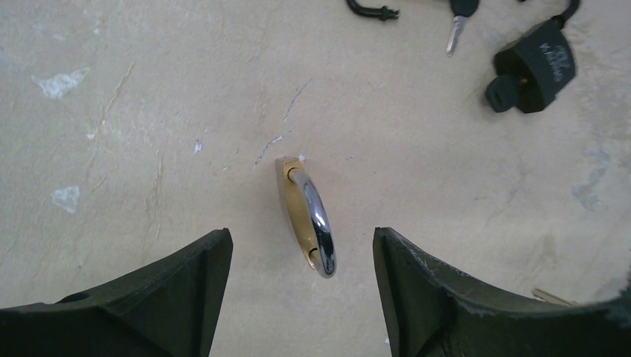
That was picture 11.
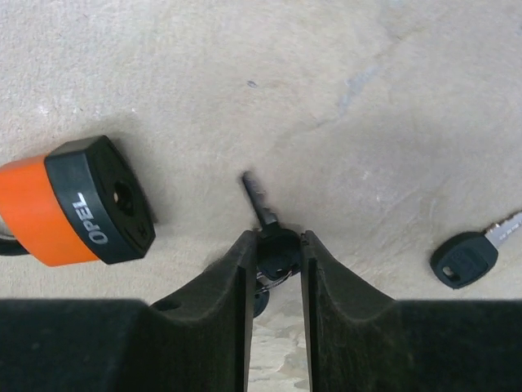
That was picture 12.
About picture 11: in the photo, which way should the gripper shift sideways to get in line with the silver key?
Right.

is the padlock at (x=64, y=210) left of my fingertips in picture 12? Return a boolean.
True

